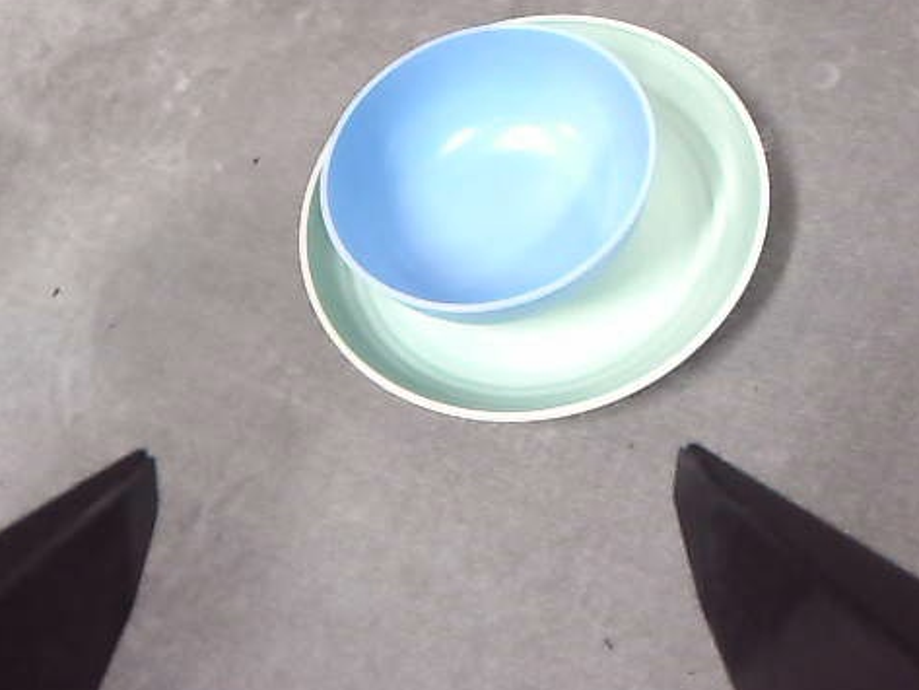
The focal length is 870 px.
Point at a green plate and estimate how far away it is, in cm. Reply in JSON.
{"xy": [597, 341], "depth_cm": 35.8}
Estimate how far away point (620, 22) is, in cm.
43.9
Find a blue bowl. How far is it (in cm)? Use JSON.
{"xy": [492, 160], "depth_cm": 41.6}
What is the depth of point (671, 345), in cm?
33.7
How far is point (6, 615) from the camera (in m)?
0.09
